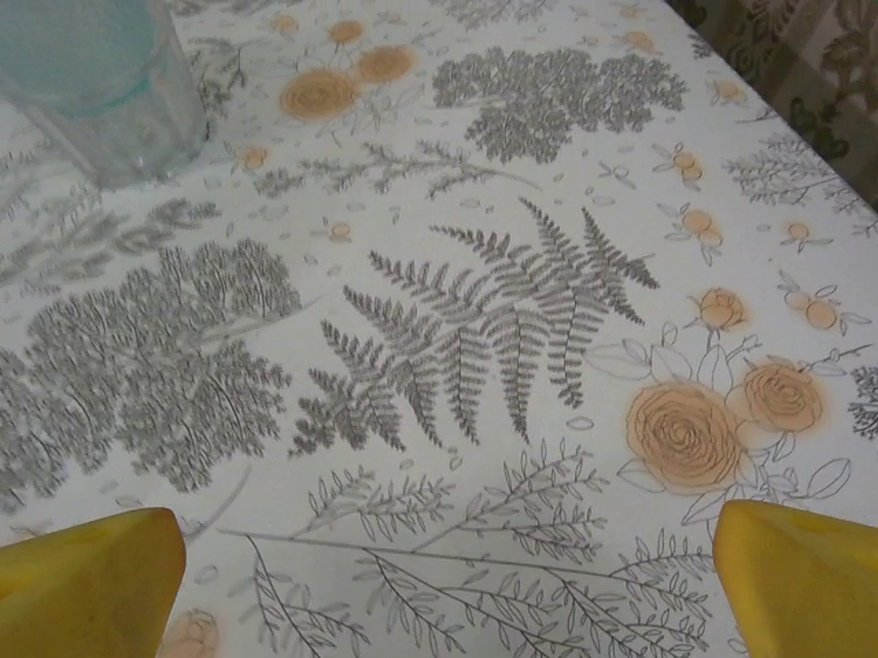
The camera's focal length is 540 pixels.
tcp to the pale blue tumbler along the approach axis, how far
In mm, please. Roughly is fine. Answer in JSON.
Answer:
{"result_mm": 157}
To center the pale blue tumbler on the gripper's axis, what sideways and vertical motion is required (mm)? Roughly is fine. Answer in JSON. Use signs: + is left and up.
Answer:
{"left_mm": 132, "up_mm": 76}
